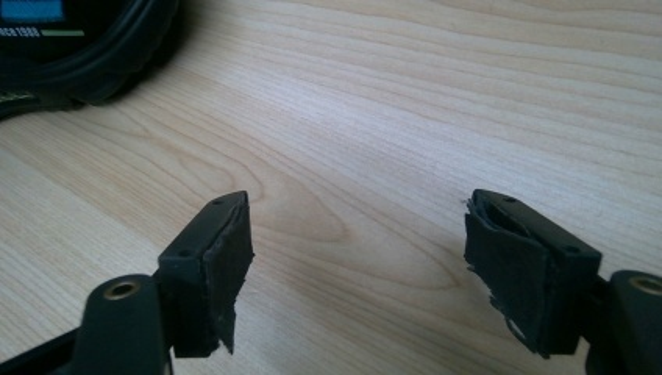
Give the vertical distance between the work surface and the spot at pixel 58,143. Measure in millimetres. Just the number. 0
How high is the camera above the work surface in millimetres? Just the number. 117
